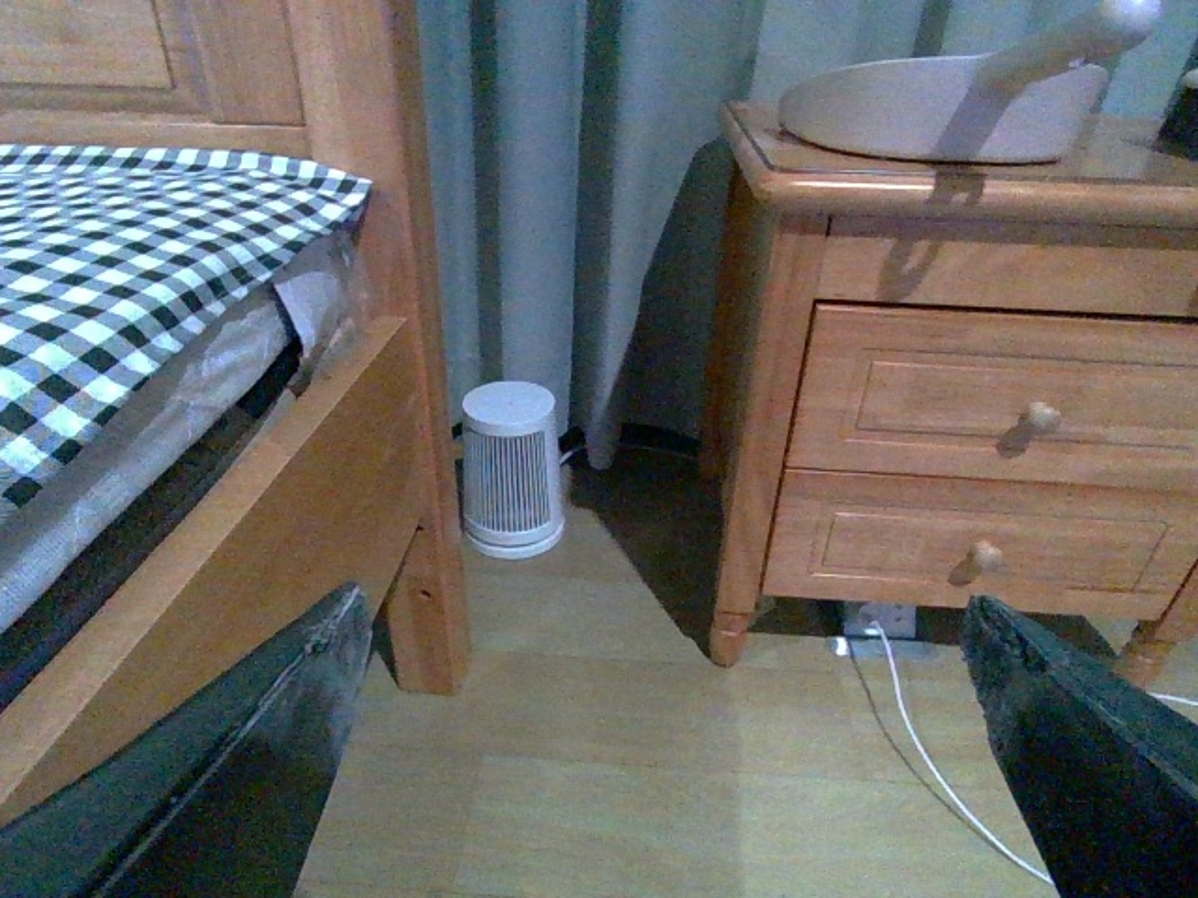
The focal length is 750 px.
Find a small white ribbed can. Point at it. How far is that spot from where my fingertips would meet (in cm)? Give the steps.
Where the fingertips would meet: at (663, 616), depth ~ 10.2 cm
Small white ribbed can: at (510, 470), depth ~ 87.5 cm
Ahead = object depth - fingertip depth = 87.5 - 10.2 = 77.3 cm
Right of the fingertips ~ -11.2 cm
Down from the fingertips ~ -0.8 cm
Distance = sqrt(ahead**2 + right**2 + down**2) = sqrt(77.3**2 + (-11.2)**2 + (-0.8)**2) = 78.1 cm
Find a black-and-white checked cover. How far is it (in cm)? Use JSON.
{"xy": [131, 246], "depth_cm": 32.2}
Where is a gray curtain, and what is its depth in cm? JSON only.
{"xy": [545, 188], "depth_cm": 84.7}
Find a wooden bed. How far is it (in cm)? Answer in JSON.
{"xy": [358, 507], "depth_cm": 43.7}
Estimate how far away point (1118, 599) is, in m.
0.665
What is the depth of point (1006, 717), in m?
0.091
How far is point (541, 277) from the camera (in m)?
0.896
